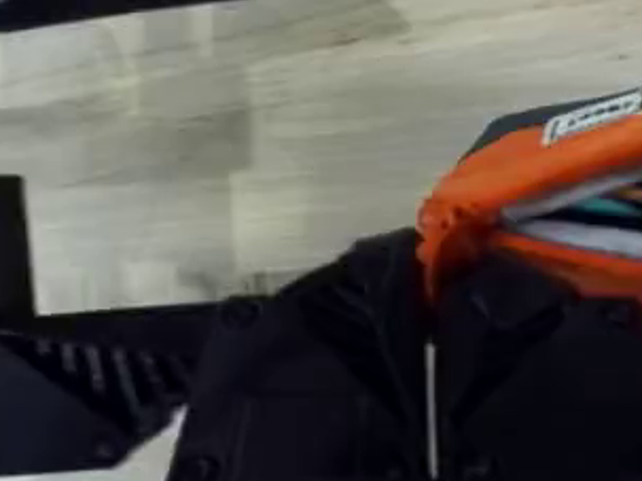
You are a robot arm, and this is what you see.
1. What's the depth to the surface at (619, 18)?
11.0 in.
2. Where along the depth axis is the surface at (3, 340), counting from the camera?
9.4 in.
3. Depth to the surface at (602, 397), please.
5.3 in.
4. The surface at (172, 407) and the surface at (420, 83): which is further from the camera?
The surface at (420, 83).
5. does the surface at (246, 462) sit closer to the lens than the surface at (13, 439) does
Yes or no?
Yes.
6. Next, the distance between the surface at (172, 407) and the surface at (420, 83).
6.5 in.
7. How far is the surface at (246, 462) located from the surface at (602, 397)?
2.5 in.
